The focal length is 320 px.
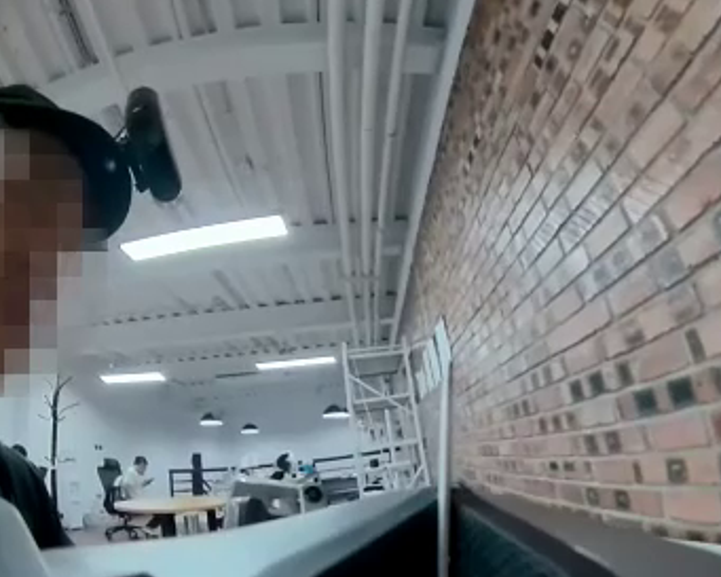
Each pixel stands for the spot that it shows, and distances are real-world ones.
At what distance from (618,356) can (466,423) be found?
108.4 cm

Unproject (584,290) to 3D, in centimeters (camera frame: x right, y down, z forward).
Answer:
(44.4, -0.3, 53.4)

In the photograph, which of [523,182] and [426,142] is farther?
[426,142]

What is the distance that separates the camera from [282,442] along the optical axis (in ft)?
15.89

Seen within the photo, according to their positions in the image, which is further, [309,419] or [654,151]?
[309,419]

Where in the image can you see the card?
(445,480)

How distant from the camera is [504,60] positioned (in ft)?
2.58

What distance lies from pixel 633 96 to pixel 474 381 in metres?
1.14

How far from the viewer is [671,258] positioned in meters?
0.32

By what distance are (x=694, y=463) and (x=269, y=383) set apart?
17.900 feet

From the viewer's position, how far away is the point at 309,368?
519.3 centimetres

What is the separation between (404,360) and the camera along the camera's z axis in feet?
9.81

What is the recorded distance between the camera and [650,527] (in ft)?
1.02

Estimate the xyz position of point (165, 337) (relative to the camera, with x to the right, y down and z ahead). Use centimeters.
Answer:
(-271.1, 61.5, 427.9)

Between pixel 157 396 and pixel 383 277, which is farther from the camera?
pixel 157 396

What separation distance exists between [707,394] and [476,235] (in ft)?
3.05

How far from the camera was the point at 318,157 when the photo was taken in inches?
93.29

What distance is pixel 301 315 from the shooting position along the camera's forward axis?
4347mm
